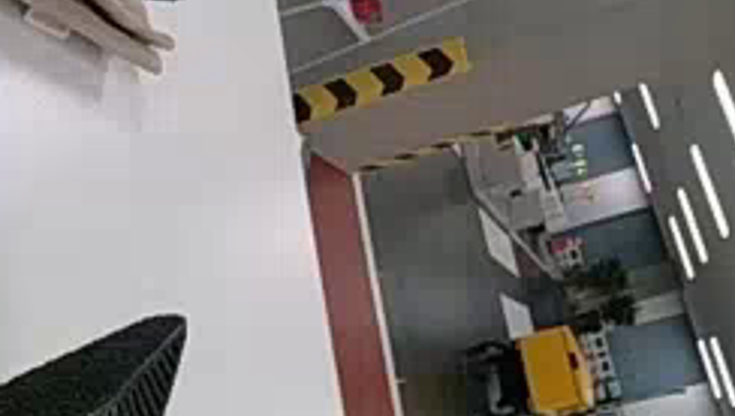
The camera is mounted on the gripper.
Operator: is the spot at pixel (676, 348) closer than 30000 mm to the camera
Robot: yes
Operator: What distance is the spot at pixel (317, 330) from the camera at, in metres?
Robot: 0.56 m
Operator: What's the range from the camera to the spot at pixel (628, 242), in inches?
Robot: 545 in
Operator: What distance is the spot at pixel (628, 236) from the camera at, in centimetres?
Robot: 1383 cm
